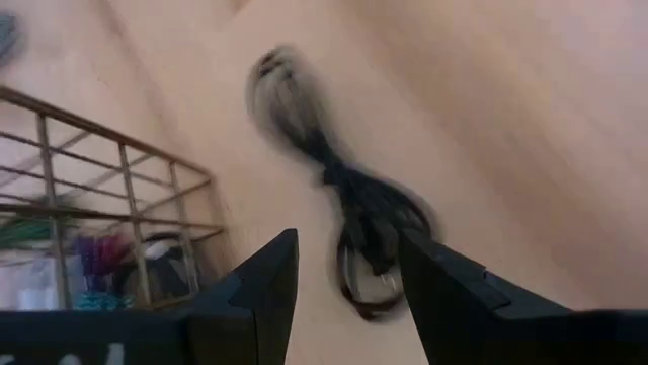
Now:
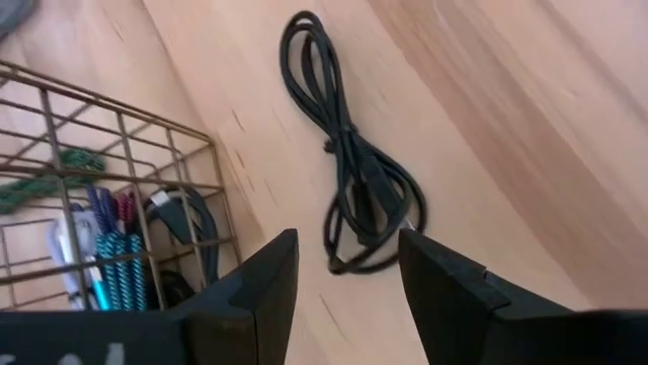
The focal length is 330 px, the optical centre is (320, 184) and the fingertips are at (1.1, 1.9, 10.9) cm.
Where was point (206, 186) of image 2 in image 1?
[203, 226]
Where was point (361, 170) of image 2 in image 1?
[365, 198]
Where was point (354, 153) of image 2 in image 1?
[357, 184]
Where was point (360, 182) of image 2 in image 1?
[365, 211]
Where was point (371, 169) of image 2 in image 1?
[374, 197]
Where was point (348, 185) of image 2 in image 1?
[354, 213]
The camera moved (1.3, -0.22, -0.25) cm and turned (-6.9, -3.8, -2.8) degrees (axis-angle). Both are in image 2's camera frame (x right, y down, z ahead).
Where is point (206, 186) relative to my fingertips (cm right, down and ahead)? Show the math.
Same point in image 1: (203, 226)
Lens distortion: small
Without the rotation = (203, 226) rotated by (6.9, 3.8, 2.8) degrees = (227, 181)
Disparity in x = 227 - 206 = 21 px
Pixels from centre = 227 - 320 = -93 px
Depth = (focal length * move right - pixels from centre * move ahead) / disparity = (330 * 1.3 - (-93) * (-0.25)) / 21 = (429 - 23.25) / 21 = 405.75 / 21 = 19.3 cm
Right of the camera = (x - centre x) * depth / focal length = (206 - 320) * 19.3 / 330 = -6.7 cm
Down from the camera = (y - centre y) * depth / focal length = (186 - 184) * 19.3 / 330 = 0.1 cm
Offset = (right, down, depth) - fingertips = (-6.7, 0.1, 19.3) - (1.1, 1.9, 10.9) = (-7.8, -1.8, 8.4) cm
If I closed now, would that point be between the fingertips? no
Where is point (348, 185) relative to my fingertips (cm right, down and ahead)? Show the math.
Same point in image 1: (354, 213)
Lens distortion: small
Without the rotation = (354, 213) rotated by (6.9, 3.8, 2.8) degrees = (376, 175)
Disparity in x = 376 - 348 = 28 px
Pixels from centre = 376 - 320 = 56 px
Depth = (focal length * move right - pixels from centre * move ahead) / disparity = (330 * 1.3 - 56 * (-0.25)) / 28 = (429 - (-14)) / 28 = 443 / 28 = 15.8 cm
Right of the camera = (x - centre x) * depth / focal length = (348 - 320) * 15.8 / 330 = 1.3 cm
Down from the camera = (y - centre y) * depth / focal length = (185 - 184) * 15.8 / 330 = 0.0 cm
Offset = (right, down, depth) - fingertips = (1.3, 0.0, 15.8) - (1.1, 1.9, 10.9) = (0.2, -1.9, 4.9) cm
If I closed now, would that point be between the fingertips? no
